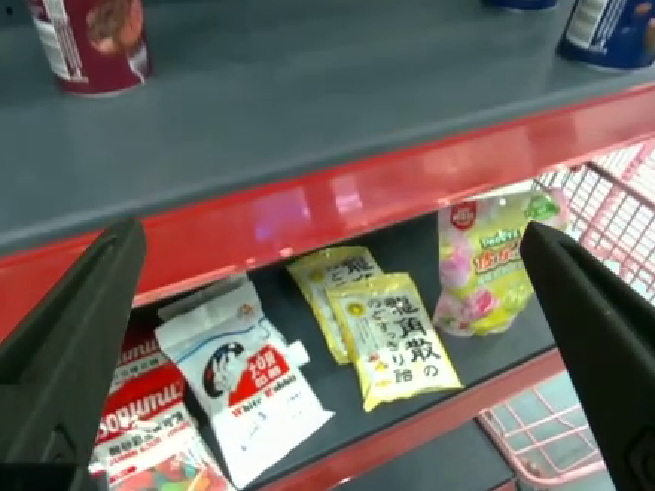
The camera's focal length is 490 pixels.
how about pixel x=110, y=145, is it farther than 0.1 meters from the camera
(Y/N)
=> Y
